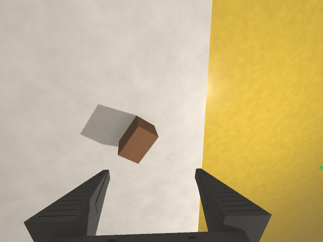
When you look at this photo, can you tell me which of the two, the block seen at (137, 140) or the point at (249, 93), is positioned farther away from the camera that took it? Reply in plain English.

The point at (249, 93) lies farther out.

Guess how far the point at (5, 80) is from the lens. Reply in plain English.

Depth: 0.311m.

Of the point at (128, 196) and the point at (19, 140), which is a longer way from the camera? Reply in plain English.

The point at (128, 196) is more distant.

